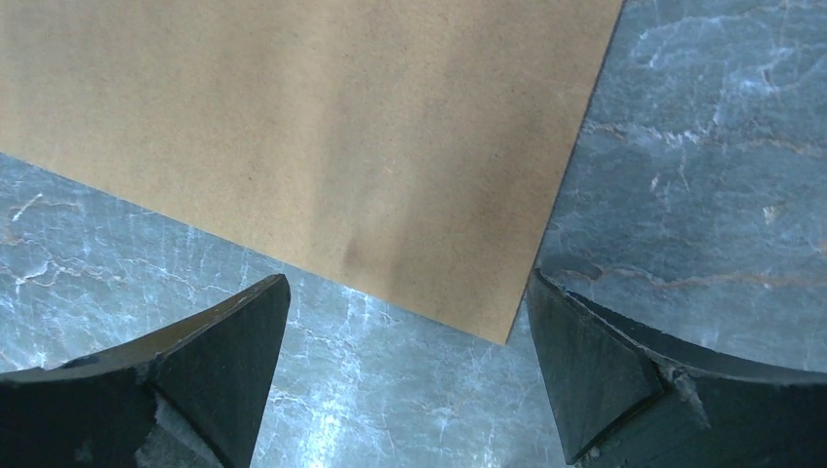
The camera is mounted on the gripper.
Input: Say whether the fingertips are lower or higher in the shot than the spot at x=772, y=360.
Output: higher
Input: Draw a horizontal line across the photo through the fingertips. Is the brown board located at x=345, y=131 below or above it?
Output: above
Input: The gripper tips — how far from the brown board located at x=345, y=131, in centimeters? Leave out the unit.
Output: 6.4
